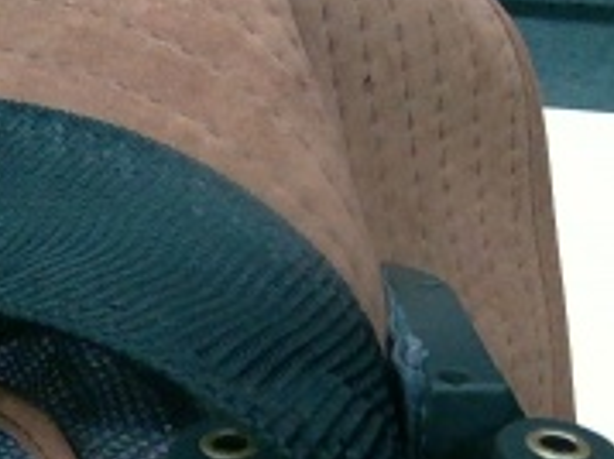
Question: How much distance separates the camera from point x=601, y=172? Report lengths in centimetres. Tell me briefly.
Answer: Point x=601, y=172 is at a depth of 42.6 centimetres.

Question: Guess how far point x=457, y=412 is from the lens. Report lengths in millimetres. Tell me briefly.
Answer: The z-distance from the camera to point x=457, y=412 is 77 millimetres.

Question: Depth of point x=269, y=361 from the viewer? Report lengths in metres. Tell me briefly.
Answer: From where the picture was taken, point x=269, y=361 is about 0.074 metres away.

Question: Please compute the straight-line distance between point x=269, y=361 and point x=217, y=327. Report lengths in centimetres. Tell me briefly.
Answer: The Euclidean distance from point x=269, y=361 to point x=217, y=327 measures 0.6 centimetres.

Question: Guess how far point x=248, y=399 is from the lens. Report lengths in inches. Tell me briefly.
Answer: The camera sees point x=248, y=399 at a depth of 2.8 inches.

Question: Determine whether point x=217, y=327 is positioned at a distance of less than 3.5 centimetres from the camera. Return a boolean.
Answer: False

